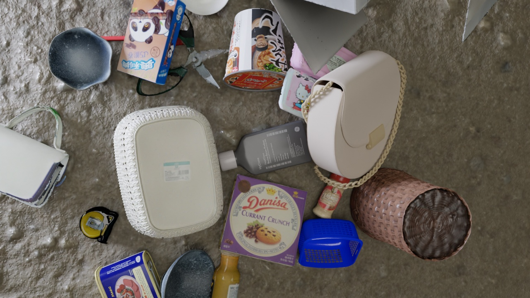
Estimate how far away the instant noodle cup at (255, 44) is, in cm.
70.4
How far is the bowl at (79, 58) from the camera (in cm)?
69.1
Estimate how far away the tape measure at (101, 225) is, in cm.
71.4
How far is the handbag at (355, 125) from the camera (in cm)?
69.5
